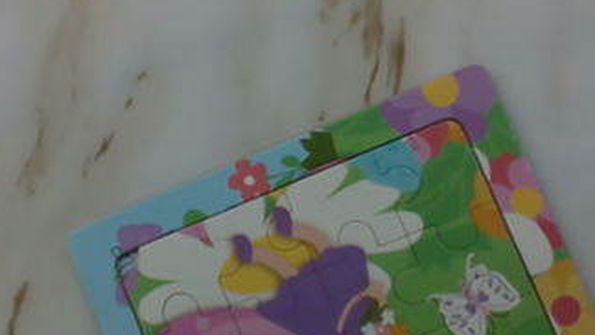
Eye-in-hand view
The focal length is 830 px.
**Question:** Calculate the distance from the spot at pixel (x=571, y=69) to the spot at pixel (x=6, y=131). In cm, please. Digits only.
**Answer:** 18.7

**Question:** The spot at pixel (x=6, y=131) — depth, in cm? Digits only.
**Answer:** 27.7

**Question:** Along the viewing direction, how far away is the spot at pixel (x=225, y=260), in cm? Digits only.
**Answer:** 26.9

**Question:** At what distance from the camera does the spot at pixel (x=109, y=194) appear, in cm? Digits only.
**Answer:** 27.5

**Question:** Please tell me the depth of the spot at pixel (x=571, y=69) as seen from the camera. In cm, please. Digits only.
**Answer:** 27.3

